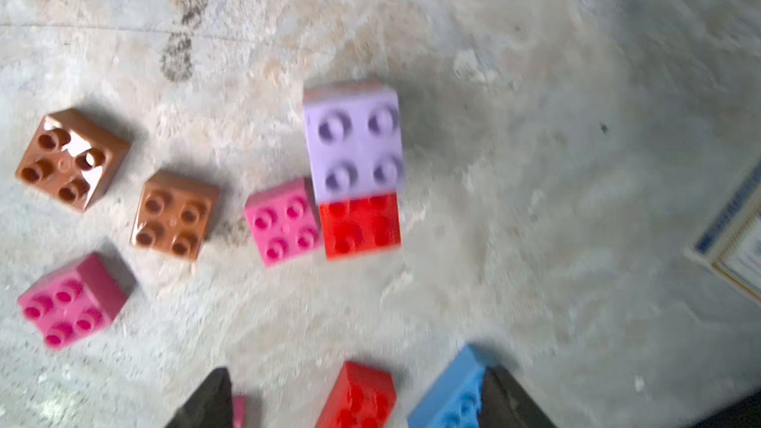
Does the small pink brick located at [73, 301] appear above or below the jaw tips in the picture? Above
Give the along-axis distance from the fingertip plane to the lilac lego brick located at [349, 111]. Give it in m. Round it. 0.07 m
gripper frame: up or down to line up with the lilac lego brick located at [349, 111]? Up
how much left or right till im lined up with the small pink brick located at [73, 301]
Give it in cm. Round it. Left 13 cm
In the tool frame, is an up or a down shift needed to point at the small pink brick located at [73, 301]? Down
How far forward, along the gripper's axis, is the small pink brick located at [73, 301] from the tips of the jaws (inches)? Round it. 3 in
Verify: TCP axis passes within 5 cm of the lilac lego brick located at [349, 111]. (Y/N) Y
